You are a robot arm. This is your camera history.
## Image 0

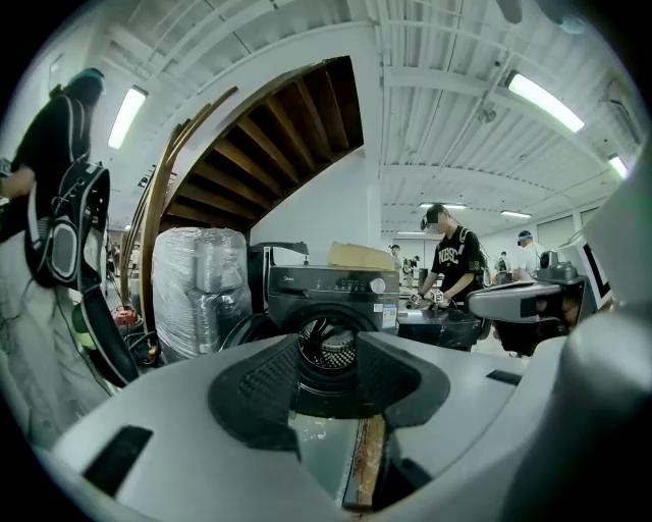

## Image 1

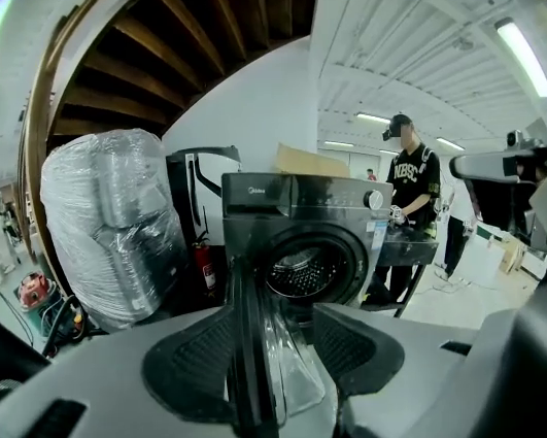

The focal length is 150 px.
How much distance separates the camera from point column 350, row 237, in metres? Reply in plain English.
I'd say 0.5 m.

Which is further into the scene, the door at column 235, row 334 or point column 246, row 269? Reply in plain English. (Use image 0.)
That's point column 246, row 269.

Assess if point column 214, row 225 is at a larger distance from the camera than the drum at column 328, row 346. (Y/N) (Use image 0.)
Y

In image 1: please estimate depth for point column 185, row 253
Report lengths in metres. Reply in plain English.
It's roughly 0.9 m from the lens.

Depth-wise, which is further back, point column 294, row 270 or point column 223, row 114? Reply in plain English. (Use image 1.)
Point column 223, row 114, by depth.

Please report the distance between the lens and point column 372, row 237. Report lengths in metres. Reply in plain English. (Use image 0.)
I'd say 2.2 m.

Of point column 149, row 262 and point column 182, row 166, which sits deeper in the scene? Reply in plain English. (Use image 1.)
Point column 182, row 166 sits farther back.

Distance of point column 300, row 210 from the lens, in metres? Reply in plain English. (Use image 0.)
Point column 300, row 210 sits about 2.0 m away.

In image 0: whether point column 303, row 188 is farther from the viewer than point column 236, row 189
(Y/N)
Y

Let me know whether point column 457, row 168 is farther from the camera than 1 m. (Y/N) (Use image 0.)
Y

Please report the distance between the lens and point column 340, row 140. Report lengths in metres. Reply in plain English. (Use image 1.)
It's 5.2 m away.

